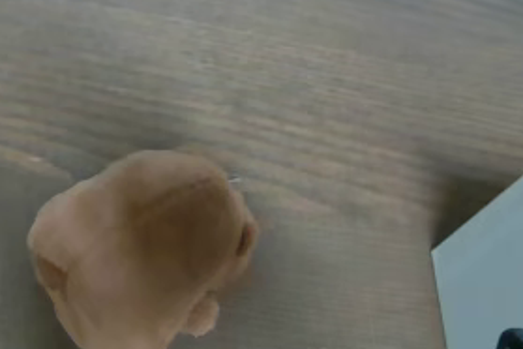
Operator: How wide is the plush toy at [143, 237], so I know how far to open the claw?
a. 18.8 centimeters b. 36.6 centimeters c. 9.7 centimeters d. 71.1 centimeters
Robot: c
